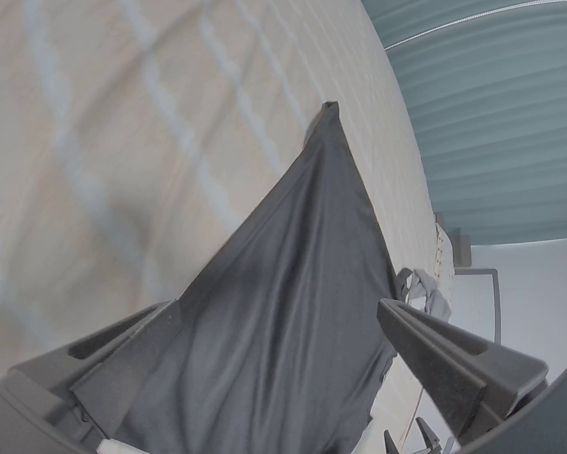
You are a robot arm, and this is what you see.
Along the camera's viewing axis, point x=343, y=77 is 35 cm out.
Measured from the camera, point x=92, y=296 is 10 cm away.
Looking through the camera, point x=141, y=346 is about 6 cm away.
